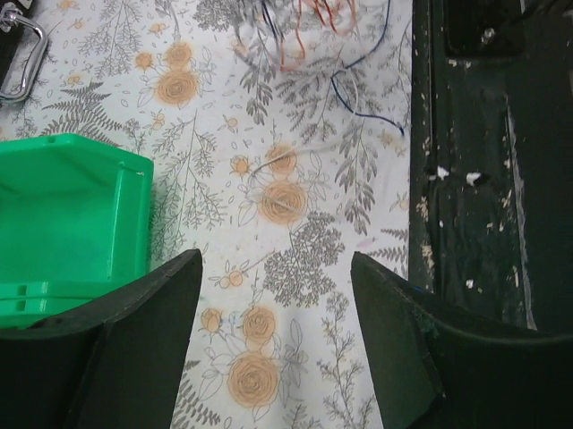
How far from the surface at 544,186 is the surface at 302,207 in mm? Just the number.
204
Is the surface at 55,56 or the surface at 532,250 the nearer one?
surface at 532,250
Any idea how far the surface at 532,250 is from the surface at 34,82 in mm? Just the number.
518
Along the viewing direction, how far away is the surface at 302,207 in mm? Just the number.
308
How far from the surface at 412,226 is the surface at 278,270 in mm? Just the number.
118
In this picture, how far from the camera is the surface at 412,226 in mm? Just the number.
296
Let me know whether the surface at 34,82 is farther from the camera than 200 millimetres.
Yep.
What's the distance from my viewpoint to the surface at 278,270 in mm? Just the number.
294
